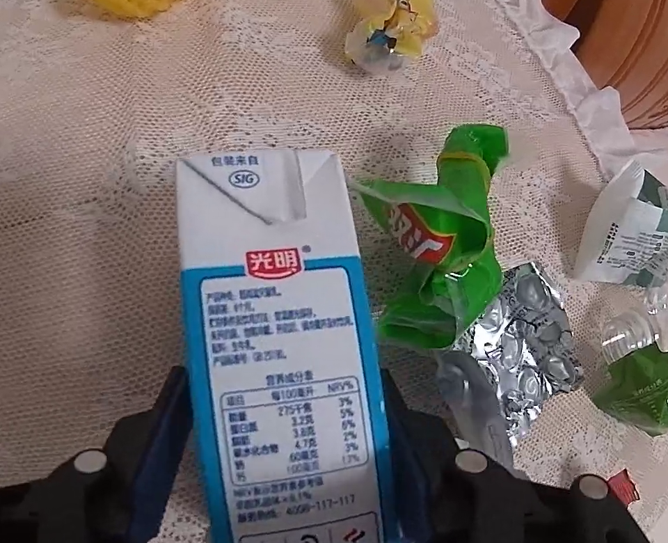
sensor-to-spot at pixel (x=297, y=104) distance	18.1 cm
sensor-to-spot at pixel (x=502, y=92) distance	23.6 cm
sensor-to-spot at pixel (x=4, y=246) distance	12.3 cm
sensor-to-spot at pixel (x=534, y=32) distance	27.3 cm
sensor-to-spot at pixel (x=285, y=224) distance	9.3 cm
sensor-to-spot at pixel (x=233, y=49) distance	17.6 cm
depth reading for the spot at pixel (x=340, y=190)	10.0 cm
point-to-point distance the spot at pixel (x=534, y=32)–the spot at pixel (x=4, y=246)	36.6 cm
